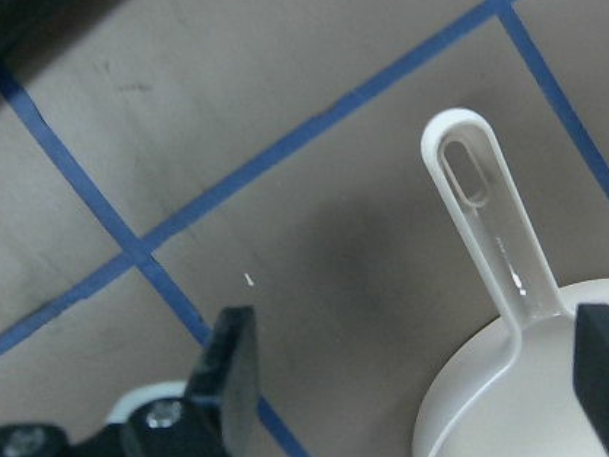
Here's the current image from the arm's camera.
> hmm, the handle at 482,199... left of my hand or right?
right
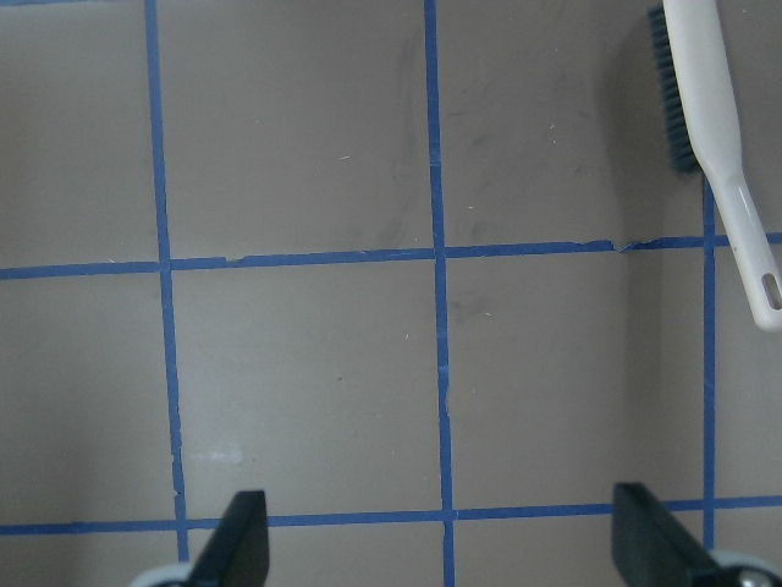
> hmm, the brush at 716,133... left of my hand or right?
right
